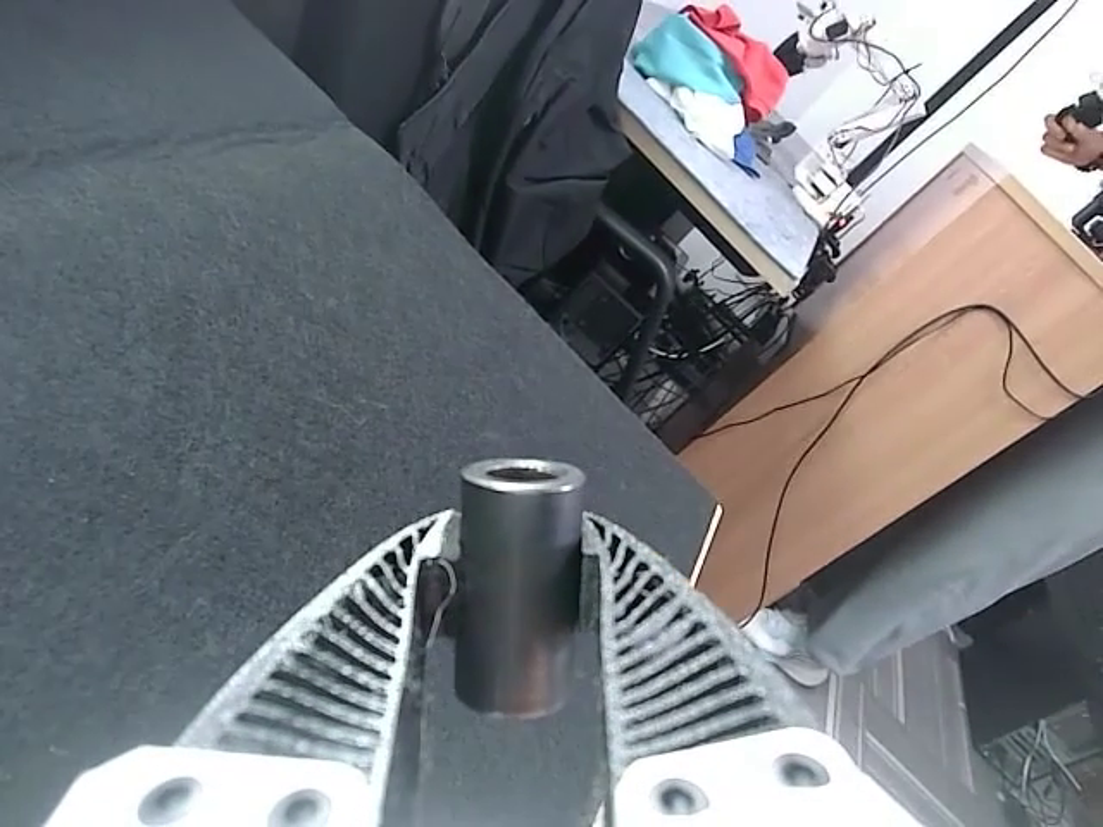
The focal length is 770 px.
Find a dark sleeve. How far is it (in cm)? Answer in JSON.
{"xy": [516, 621], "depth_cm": 12.1}
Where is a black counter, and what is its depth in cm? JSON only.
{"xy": [171, 345], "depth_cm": 25.3}
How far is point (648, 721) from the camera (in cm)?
8.9
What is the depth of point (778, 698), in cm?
8.9
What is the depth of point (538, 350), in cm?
38.9
